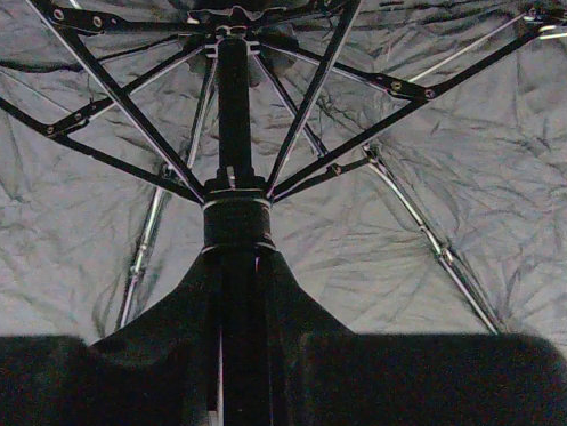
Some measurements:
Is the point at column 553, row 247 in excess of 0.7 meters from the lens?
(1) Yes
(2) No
2
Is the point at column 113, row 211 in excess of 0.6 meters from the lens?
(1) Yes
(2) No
2
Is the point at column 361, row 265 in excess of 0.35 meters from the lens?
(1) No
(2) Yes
2
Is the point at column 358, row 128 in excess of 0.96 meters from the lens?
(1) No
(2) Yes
1
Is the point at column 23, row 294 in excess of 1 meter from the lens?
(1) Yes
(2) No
2
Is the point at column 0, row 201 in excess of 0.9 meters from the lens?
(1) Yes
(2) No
2
